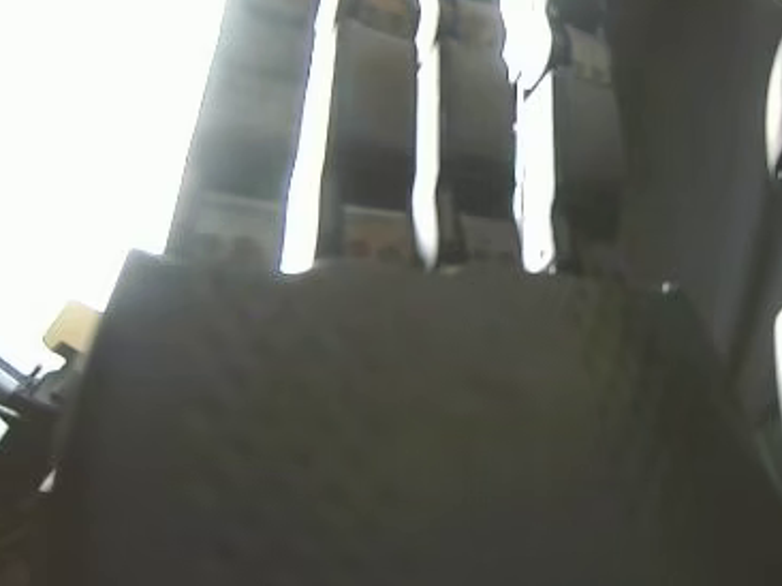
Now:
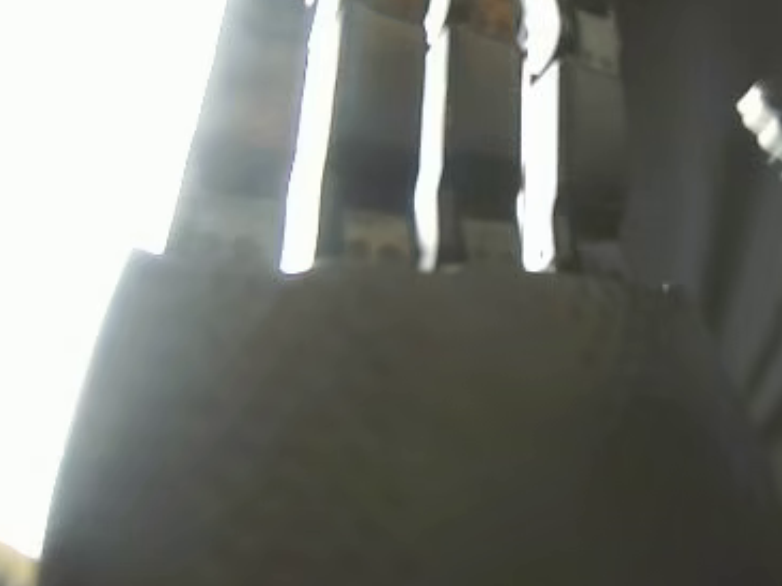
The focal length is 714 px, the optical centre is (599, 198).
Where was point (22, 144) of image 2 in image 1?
[129, 22]
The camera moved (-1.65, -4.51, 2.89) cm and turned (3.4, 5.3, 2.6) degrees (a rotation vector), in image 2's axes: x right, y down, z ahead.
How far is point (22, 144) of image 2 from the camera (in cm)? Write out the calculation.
Same point in image 1: (129, 22)
Lens distortion: too large to triangulate
Depth ≈ 43.9 cm
